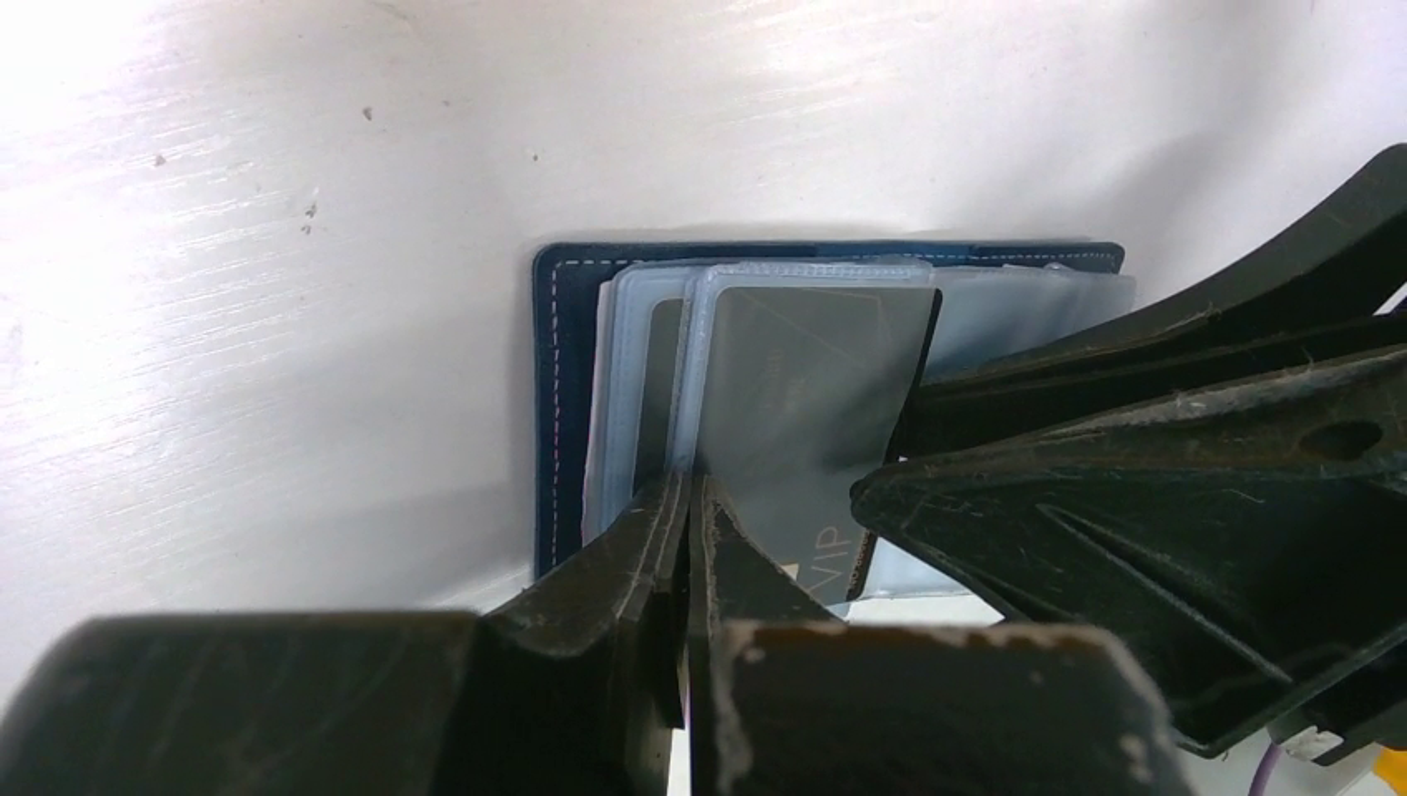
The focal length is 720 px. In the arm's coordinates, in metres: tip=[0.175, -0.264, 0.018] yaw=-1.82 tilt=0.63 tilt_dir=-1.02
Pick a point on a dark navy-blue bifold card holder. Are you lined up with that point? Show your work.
Dark navy-blue bifold card holder: pixel (559, 415)
Where the gripper would land, going straight down: (664, 456)
Gap right in the image ≈ -0.023 m
Gap up in the image ≈ 0.017 m
Image right, in the arm's axes = (cos(yaw), sin(yaw)) = (cos(-1.82), sin(-1.82)) = (-0.247, -0.969)
Image up, in the arm's axes = (-sin(yaw), cos(yaw)) = (0.969, -0.247)
Move = gap right * image right + gap up * image up = -0.023 * (-0.247, -0.969) + 0.017 * (0.969, -0.247) = (0.022, 0.018) m
Target = tip + move = (0.175, -0.264) + (0.022, 0.018) = (0.197, -0.246) m
Length of the move = sqrt(0.022^2 + 0.018^2) = 0.028 m
Lined up (within 0.02 m)? 0.028 >= 0.02, so no
